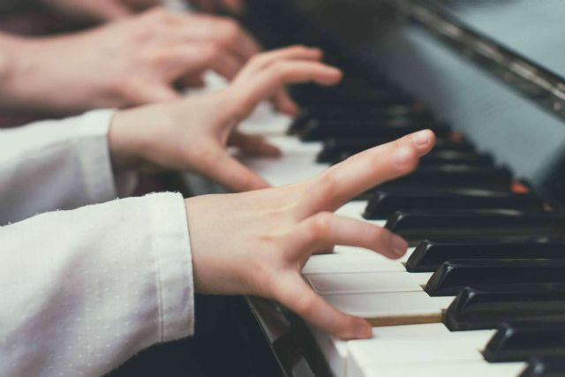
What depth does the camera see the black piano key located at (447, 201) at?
Around 56.8 cm.
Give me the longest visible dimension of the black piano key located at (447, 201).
Estimated 8.7 cm.
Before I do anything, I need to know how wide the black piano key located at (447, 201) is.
About 0.9 cm across.
